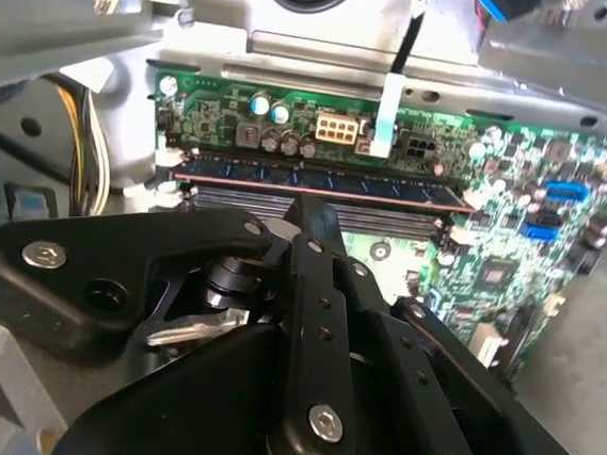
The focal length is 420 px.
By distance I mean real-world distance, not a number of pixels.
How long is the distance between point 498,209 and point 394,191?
0.239 feet

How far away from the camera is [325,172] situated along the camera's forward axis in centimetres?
20.0

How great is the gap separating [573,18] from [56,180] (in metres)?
0.241

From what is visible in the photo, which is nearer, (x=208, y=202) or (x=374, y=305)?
(x=374, y=305)

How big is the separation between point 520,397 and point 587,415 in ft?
0.185

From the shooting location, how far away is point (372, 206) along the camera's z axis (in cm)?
22.1

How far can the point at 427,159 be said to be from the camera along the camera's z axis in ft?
0.694

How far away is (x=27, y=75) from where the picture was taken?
0.290ft

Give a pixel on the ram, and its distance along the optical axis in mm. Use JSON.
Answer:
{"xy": [319, 182], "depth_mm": 189}

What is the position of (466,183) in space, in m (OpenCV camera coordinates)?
(0.085, -0.023, 0.221)

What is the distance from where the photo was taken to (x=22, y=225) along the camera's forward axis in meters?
0.070

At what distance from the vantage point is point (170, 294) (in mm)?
96

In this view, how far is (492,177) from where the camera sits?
0.722ft

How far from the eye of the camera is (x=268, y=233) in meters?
0.114

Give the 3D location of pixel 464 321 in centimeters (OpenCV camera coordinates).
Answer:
(10.2, 5.9, 26.6)

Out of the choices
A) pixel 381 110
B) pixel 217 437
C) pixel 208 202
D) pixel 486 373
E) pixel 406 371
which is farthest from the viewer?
pixel 208 202

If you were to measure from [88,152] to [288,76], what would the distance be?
107 mm

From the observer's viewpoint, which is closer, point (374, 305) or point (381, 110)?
point (374, 305)
